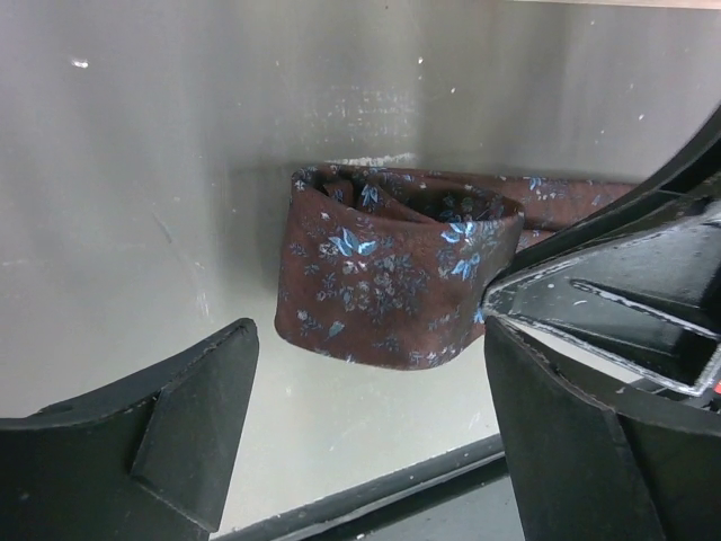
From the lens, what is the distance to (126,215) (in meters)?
0.167

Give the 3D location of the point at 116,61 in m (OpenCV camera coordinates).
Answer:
(-0.087, -0.073, 0.151)

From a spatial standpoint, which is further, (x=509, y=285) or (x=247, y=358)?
(x=509, y=285)

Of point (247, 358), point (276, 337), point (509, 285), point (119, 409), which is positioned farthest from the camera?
point (276, 337)

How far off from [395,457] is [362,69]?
0.212 meters

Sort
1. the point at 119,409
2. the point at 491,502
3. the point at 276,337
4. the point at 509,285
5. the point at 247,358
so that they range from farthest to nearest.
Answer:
the point at 491,502
the point at 276,337
the point at 509,285
the point at 247,358
the point at 119,409

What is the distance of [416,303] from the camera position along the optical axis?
15.3 centimetres

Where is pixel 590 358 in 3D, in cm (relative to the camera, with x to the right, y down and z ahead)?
(15.8, 6.2, 30.7)

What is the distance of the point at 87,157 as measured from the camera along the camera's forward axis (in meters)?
0.156

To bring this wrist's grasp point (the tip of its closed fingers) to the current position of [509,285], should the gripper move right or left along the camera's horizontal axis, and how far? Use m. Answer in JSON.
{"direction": "right", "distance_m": 0.054}

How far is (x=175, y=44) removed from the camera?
15.6cm

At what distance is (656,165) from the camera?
0.271 metres

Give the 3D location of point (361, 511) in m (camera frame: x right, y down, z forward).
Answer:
(-0.003, 0.149, 0.272)

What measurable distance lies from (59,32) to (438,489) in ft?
1.018

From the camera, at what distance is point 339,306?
15.6 cm

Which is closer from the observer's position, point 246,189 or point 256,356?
point 256,356

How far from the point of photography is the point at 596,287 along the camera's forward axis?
0.532ft

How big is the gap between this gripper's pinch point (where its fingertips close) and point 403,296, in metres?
0.016

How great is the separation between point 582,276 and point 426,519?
0.209 meters

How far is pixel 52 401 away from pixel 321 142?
0.153m

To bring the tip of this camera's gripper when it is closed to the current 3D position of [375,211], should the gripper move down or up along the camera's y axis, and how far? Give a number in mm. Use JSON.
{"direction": "up", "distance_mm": 42}

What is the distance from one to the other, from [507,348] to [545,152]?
6.01 inches

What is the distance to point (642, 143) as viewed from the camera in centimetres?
26.1

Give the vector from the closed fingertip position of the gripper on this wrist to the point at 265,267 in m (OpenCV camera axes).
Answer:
(-0.045, -0.021, 0.045)

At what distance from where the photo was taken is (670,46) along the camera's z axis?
0.247 m

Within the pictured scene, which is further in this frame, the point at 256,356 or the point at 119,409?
the point at 256,356

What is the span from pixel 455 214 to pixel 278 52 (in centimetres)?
9.9
